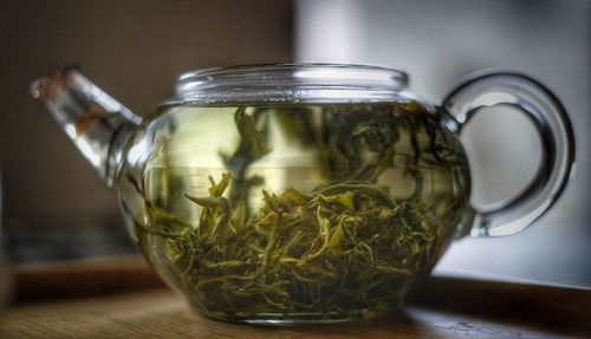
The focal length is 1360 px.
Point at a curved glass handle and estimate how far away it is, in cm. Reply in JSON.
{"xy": [550, 145], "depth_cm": 35.9}
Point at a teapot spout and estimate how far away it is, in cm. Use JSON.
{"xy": [88, 118], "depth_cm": 38.3}
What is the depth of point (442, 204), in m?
0.338
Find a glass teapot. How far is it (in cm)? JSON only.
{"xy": [302, 182], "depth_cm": 32.0}
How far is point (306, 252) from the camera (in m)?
0.322
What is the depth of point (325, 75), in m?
0.342
